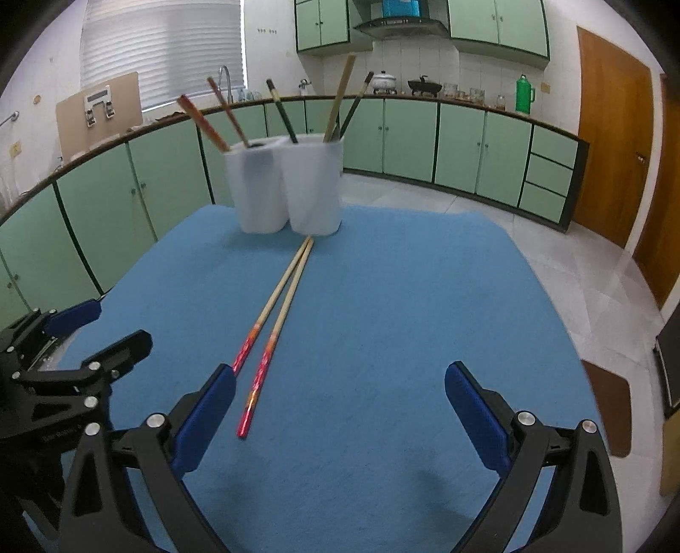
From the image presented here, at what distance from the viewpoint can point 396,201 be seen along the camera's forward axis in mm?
1720

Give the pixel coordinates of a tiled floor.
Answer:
(574, 264)

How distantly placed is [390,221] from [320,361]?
0.24 metres

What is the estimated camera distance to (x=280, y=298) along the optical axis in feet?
0.77

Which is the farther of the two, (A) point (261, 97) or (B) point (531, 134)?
(A) point (261, 97)

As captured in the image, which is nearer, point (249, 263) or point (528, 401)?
point (528, 401)

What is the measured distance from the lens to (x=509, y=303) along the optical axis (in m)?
0.22

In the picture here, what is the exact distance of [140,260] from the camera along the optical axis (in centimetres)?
31.5

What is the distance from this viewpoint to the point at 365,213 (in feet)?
1.23

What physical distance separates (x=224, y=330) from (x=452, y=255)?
0.25 m

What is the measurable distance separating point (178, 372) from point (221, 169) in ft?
5.04

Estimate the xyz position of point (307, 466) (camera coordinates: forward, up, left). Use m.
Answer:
(0.124, -0.101, 0.019)

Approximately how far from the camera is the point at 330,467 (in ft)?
0.41

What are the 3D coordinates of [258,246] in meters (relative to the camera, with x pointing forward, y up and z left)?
(0.311, 0.053, 0.101)

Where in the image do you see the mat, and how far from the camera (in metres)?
(383, 319), 0.212 metres

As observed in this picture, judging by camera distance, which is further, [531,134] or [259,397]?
[531,134]

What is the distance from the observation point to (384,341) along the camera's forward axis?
19.5 cm

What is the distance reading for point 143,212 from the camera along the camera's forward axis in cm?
104.8

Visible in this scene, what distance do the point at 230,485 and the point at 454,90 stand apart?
7.596 ft
